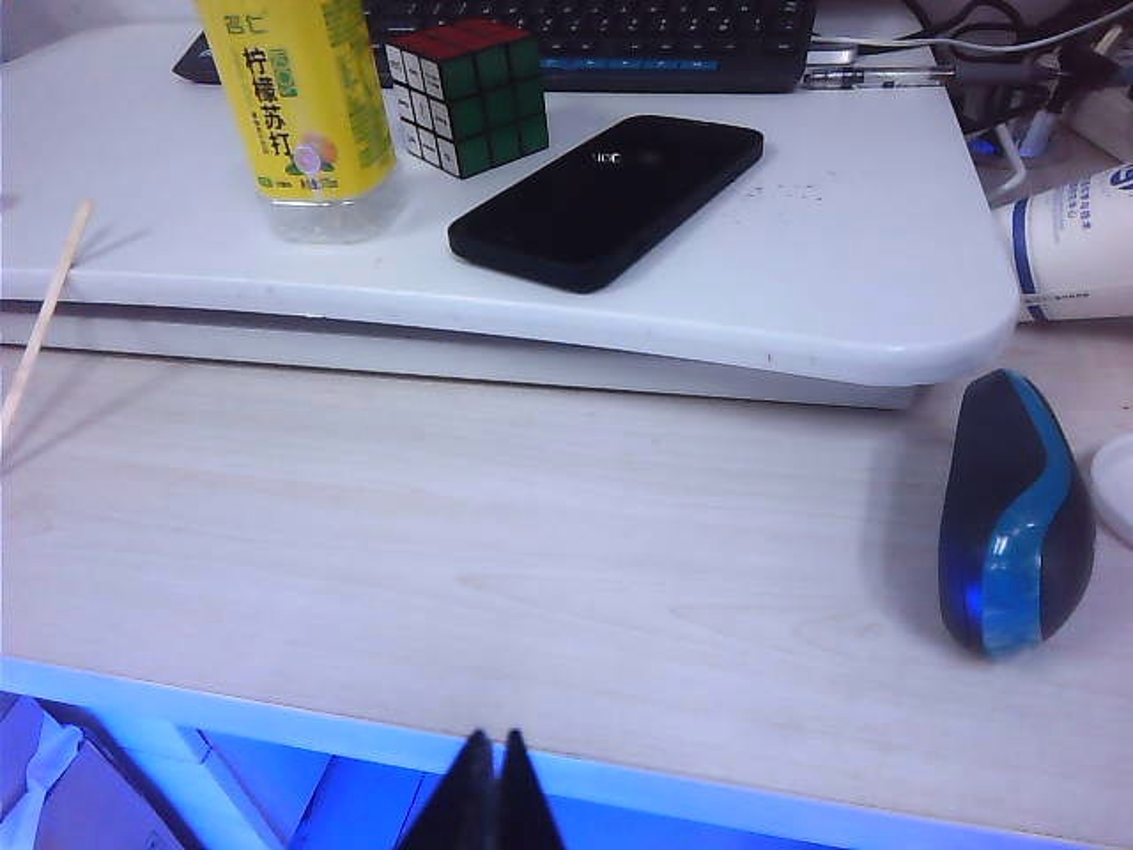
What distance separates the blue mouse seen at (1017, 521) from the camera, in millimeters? 219 mm.
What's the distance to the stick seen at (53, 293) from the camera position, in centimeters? 36.8 cm.
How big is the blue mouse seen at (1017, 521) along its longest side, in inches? 3.3 in.
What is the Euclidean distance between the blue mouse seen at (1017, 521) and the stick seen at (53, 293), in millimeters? 397 mm.
